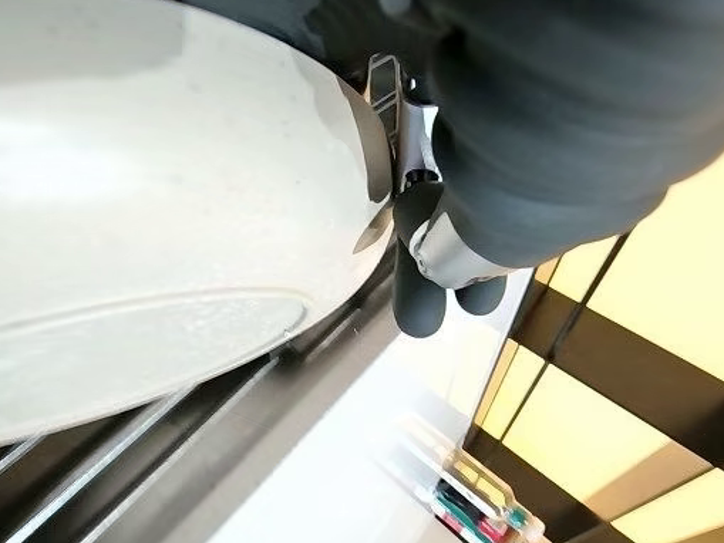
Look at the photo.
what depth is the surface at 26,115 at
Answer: 2.7 inches
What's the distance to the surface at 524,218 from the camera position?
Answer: 2.6 inches
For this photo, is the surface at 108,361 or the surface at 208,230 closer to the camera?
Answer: The surface at 208,230
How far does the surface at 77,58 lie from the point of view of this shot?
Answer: 2.8 inches
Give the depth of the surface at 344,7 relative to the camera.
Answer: 3.2 inches
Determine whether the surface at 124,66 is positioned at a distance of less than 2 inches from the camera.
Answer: No
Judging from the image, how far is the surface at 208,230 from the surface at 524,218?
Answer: 2.6 inches
